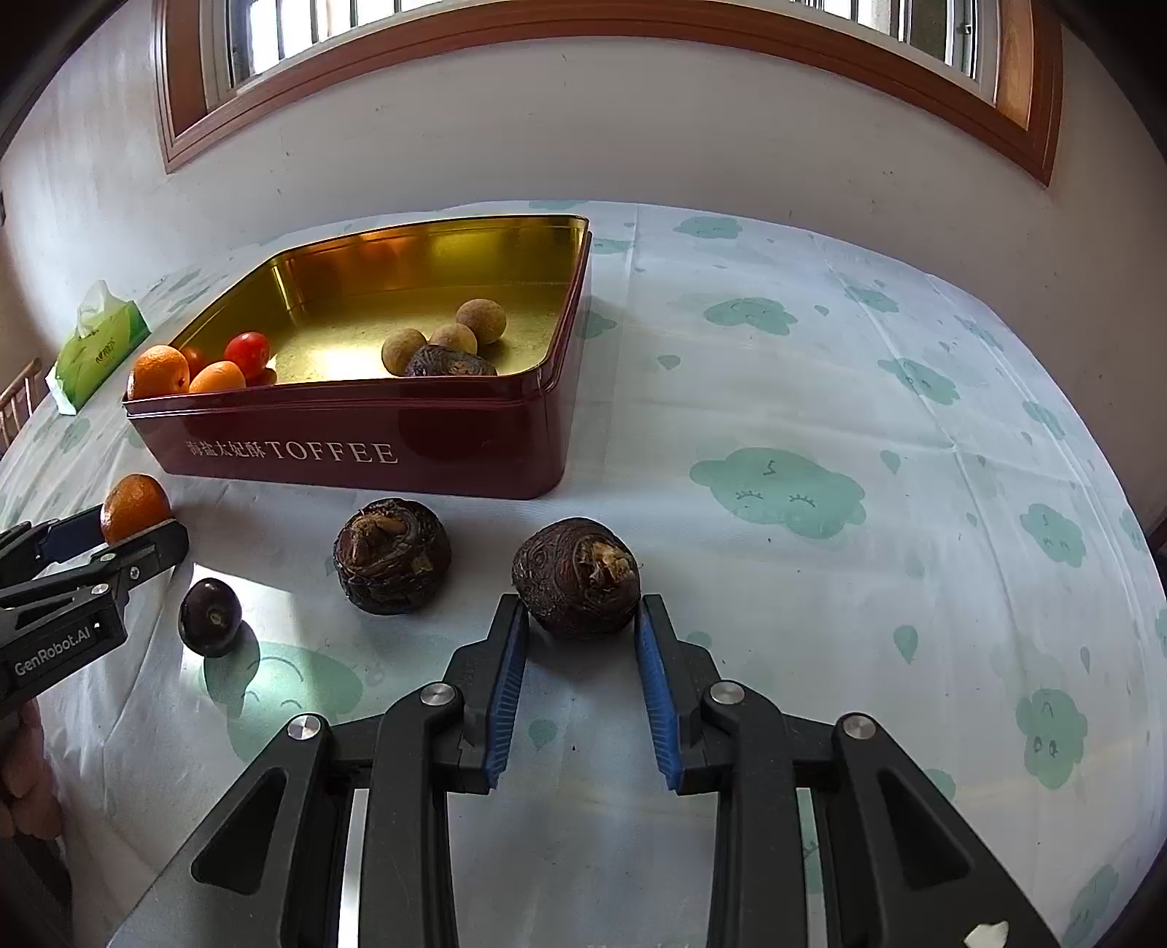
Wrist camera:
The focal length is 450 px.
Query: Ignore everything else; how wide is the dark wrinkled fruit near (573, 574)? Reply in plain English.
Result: The dark wrinkled fruit near (573, 574) is roughly 3.0 centimetres across.
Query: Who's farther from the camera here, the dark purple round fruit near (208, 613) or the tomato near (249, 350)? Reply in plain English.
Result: Ranking the dark purple round fruit near (208, 613) and the tomato near (249, 350) by depth, the farther comes out as the tomato.
